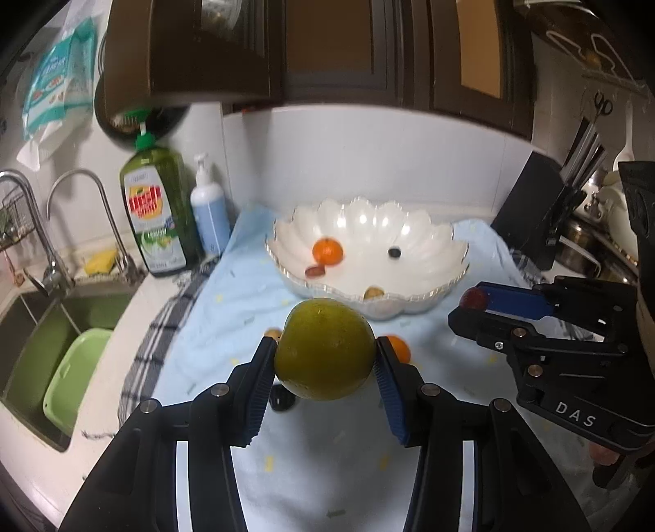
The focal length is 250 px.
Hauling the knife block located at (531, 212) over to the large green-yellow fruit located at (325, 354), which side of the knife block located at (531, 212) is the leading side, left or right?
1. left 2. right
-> 1
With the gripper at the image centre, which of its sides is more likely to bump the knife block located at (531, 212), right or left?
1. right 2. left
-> 1
